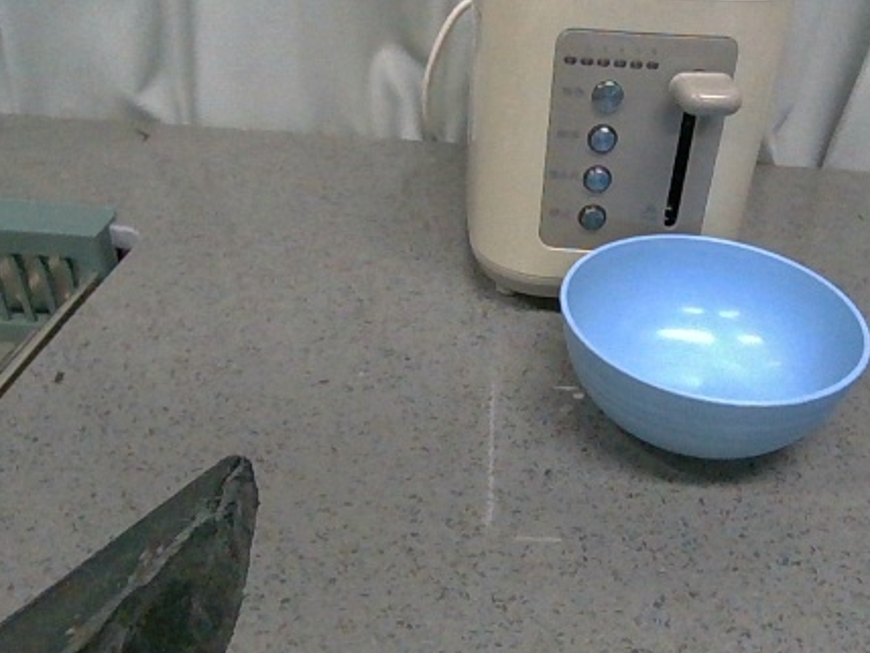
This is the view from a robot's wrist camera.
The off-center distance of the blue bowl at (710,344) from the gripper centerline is 9.4 cm right.
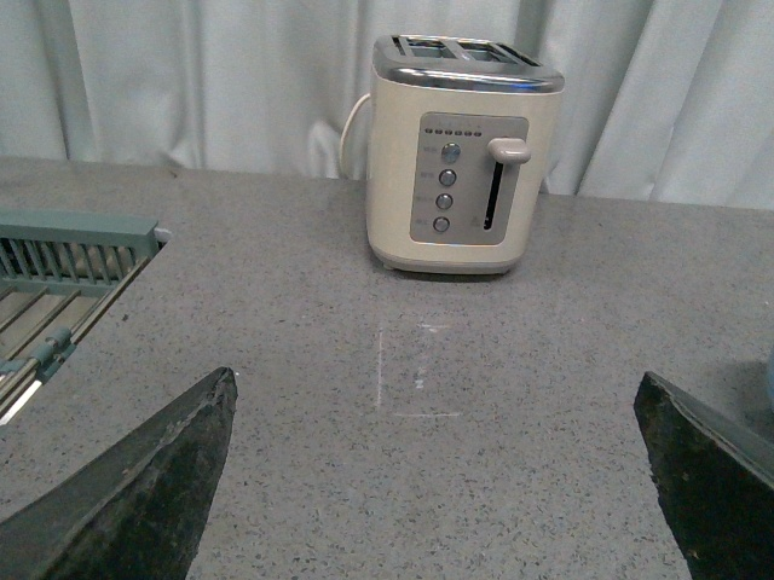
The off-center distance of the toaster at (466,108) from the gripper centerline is 5.1 cm right.
